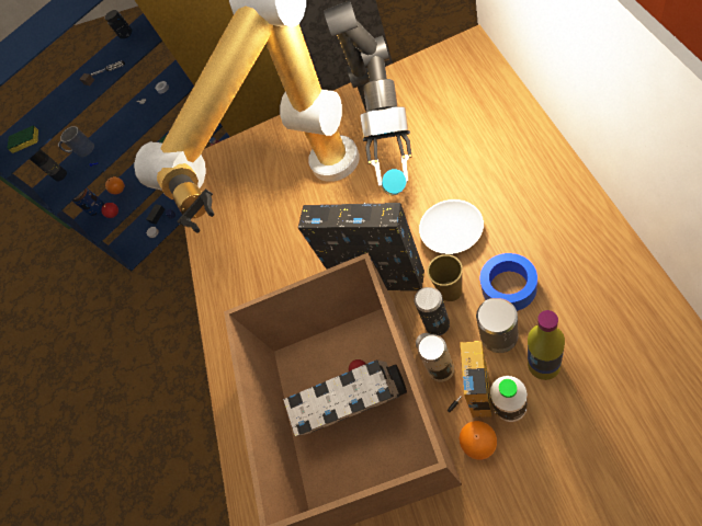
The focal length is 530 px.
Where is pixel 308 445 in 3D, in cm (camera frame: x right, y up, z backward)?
(-8.5, -36.9, -107.5)

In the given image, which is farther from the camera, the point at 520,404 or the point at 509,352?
the point at 509,352

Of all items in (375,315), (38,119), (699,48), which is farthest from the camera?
(38,119)

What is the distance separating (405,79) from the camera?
1497 mm

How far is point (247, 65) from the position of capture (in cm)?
106.3

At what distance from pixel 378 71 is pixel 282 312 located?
0.569 meters

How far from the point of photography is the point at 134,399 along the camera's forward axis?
220.0 cm

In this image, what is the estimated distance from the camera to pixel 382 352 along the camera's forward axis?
1.126 meters

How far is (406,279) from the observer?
3.713 ft

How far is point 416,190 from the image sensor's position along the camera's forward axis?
4.281 ft

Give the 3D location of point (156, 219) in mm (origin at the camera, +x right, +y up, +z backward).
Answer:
(-965, 215, -2635)

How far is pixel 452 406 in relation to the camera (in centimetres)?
102.7

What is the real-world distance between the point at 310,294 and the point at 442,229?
1.215ft

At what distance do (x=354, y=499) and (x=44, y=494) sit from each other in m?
1.879

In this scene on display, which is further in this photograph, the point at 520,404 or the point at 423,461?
the point at 423,461

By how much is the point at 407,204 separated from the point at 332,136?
247 millimetres

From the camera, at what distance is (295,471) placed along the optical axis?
102.8 centimetres
